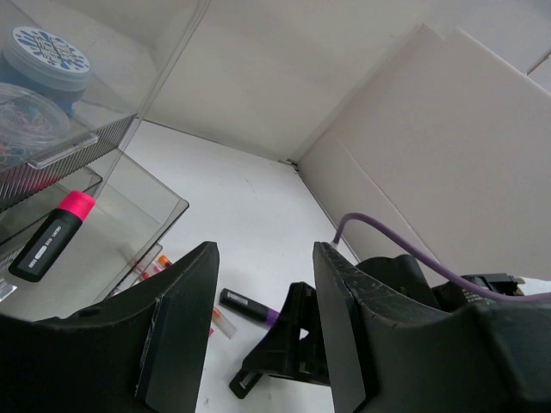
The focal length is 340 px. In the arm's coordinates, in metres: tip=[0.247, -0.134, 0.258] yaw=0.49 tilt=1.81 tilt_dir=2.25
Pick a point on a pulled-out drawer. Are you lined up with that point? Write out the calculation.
Pulled-out drawer: at (147, 198)
Going straight down, the gripper lands: below the picture
Error right in the picture: about -0.050 m
Error up in the picture: about 0.219 m
Picture right, in the arm's axes = (cos(yaw), sin(yaw)) = (cos(0.49), sin(0.49)) = (0.882, 0.471)
Picture up, in the arm's axes = (-sin(yaw), cos(yaw)) = (-0.471, 0.882)
Move = error right * picture right + error up * picture up = -0.050 * (0.882, 0.471) + 0.219 * (-0.471, 0.882) = (-0.147, 0.170) m
New position = tip + move = (0.247, -0.134) + (-0.147, 0.170) = (0.100, 0.036) m
Distance to move = sqrt((-0.147)^2 + 0.170^2) = 0.225 m
Lined up (within 0.02 m)? 0.225 >= 0.02, so no
